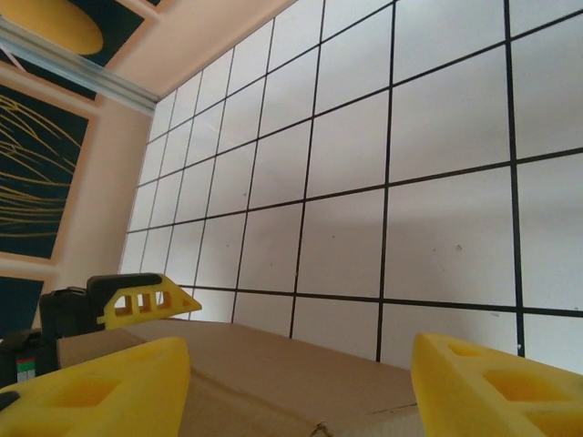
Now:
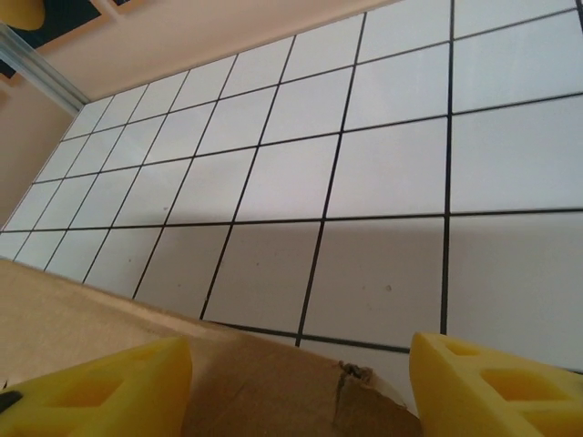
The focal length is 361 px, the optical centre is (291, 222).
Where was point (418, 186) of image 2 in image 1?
[479, 134]
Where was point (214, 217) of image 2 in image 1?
[288, 196]
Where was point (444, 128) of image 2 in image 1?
[502, 58]
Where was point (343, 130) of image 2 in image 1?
[393, 84]
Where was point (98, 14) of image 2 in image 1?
[142, 19]
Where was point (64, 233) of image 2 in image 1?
[172, 228]
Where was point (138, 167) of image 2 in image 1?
[214, 158]
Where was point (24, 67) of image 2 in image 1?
[101, 87]
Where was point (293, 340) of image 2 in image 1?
[377, 304]
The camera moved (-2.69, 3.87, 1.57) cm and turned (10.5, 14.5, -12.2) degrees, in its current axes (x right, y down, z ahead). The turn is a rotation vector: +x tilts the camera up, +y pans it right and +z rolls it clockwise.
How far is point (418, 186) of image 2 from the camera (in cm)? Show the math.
In image 1: (479, 134)
Lens distortion: small
Without the rotation = (479, 134) rotated by (-10.5, -14.5, 12.2) degrees = (378, 234)
Shift in y = 234 - 186 = 48 px
Pixels from centre = 234 - 222 = 12 px
Depth = (focal length * move down - pixels from centre * move ahead) / shift = (361 * 3.87 - 12 * 1.57) / 48 = (1397.07 - 18.84) / 48 = 1378.23 / 48 = 28.7 cm
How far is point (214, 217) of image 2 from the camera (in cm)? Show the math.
In image 1: (288, 196)
Lens distortion: small
Without the rotation = (288, 196) rotated by (-10.5, -14.5, 12.2) degrees = (193, 252)
Shift in y = 252 - 217 = 35 px
Pixels from centre = 252 - 222 = 30 px
Depth = (focal length * move down - pixels from centre * move ahead) / shift = (361 * 3.87 - 30 * 1.57) / 35 = (1397.07 - 47.1) / 35 = 1349.97 / 35 = 38.6 cm
